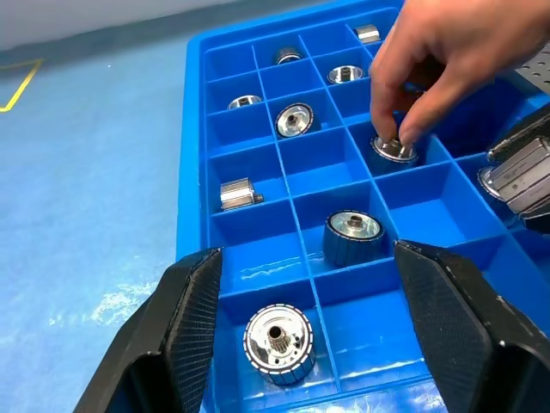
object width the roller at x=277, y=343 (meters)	0.034
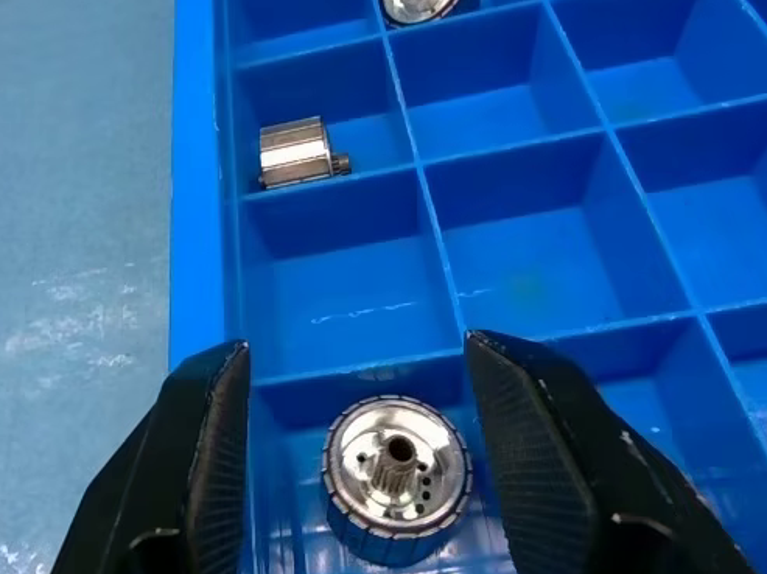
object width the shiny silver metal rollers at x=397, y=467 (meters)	0.033
